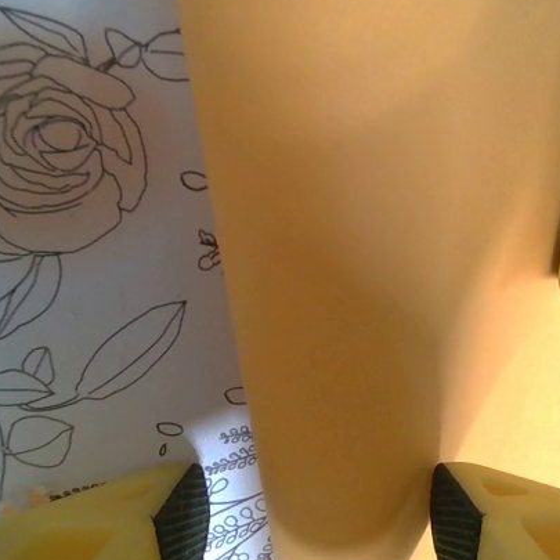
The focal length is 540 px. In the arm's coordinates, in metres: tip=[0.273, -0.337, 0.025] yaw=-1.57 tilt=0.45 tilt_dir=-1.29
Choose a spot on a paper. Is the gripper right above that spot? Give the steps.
Paper: pixel (47, 340)
Where the gripper would land: (302, 464)
Gap right in the image ≈ -0.038 m
Gap up in the image ≈ 0.032 m
Image right, in the arm's axes = (cos(yaw), sin(yaw)) = (cos(-1.57), sin(-1.57)) = (0.001, -1.000)
Image up, in the arm's axes = (-sin(yaw), cos(yaw)) = (1.000, 0.001)
Move = gap right × image right + gap up × image up = -0.038 × (0.001, -1.000) + 0.032 × (1.000, 0.001) = (0.032, 0.038) m
New position = tip + move = (0.273, -0.337) + (0.032, 0.038) = (0.305, -0.299) m
Distance to move = √(0.032² + 0.038²) = 0.050 m
Lined up (within 0.02 m)? 0.050 ≥ 0.02, so no
